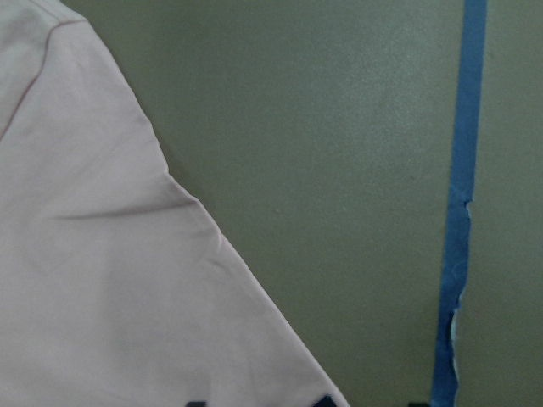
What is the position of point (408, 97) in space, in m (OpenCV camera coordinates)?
(0.061, -0.047, 0.175)

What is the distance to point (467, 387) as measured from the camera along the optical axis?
153 millimetres

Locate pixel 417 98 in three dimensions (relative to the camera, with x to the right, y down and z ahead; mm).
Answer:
(64, -46, 175)

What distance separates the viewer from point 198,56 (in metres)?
0.19

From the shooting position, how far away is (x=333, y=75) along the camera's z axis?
0.589 feet

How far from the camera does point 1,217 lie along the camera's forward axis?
0.18 meters

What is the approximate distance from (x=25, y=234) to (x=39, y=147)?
0.04 m

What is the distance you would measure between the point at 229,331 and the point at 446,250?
9.6 cm

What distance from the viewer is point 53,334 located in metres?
0.17

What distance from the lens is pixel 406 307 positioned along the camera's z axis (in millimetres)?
159

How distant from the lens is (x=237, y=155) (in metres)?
0.18

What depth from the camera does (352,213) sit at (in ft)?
0.55

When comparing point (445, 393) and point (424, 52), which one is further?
point (424, 52)

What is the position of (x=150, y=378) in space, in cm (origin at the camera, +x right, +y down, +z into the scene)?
(-5.0, 7.3, 16.1)

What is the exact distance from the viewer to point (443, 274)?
0.16m

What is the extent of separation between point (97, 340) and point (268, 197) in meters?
0.09

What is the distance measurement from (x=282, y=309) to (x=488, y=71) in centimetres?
13.8

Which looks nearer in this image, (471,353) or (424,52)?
(471,353)

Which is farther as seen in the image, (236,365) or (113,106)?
(113,106)

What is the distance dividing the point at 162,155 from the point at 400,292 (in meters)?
0.12

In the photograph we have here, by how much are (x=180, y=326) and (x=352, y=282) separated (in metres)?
0.07
